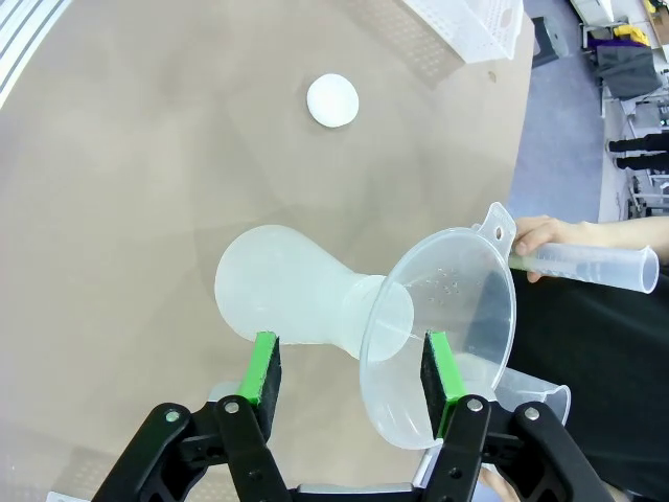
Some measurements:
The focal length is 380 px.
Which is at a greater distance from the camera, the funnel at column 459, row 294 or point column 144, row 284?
Looks like point column 144, row 284.
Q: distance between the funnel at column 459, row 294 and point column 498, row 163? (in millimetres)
They're about 412 mm apart.
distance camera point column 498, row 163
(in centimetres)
About 51.9 cm from the camera.
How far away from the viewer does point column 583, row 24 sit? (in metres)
Around 2.651 m.
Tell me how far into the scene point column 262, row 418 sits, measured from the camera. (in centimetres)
Somewhere near 10.2 cm.
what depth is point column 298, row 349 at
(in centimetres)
About 36.1 cm from the camera.
